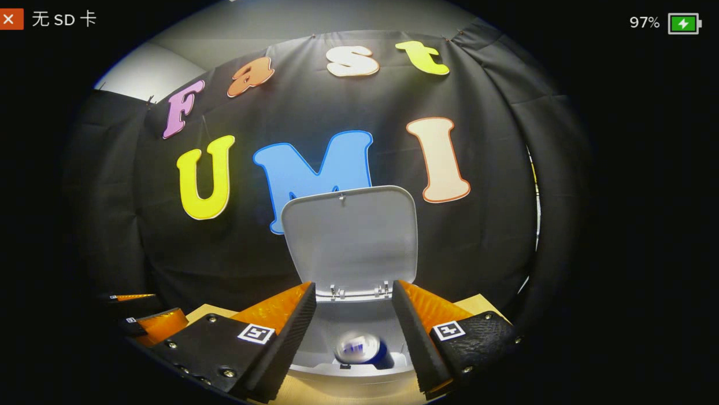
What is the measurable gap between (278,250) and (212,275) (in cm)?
33.8

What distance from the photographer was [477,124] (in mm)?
493

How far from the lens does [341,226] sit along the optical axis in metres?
0.255

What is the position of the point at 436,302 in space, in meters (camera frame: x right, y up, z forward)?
(0.052, -0.075, 0.099)

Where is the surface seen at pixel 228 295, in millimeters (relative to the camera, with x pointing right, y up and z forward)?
(-501, -401, 483)

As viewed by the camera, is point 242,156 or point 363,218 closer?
point 363,218

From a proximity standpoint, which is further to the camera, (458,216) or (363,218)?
(458,216)

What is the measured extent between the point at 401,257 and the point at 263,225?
0.416 m

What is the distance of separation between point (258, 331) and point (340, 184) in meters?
0.456

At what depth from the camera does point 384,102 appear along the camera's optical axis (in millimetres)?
493

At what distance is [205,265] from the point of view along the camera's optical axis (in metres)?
0.463

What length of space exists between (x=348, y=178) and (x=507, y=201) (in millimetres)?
549

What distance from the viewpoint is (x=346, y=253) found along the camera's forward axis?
0.271 metres

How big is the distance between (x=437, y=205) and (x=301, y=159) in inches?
16.48

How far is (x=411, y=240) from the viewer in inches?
10.52

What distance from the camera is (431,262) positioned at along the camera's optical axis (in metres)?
0.518

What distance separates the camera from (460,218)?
1.680ft

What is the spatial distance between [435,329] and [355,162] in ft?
1.562

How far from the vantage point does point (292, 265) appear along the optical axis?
20.27 inches

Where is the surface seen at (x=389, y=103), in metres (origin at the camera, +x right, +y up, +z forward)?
(0.096, 0.349, 0.494)
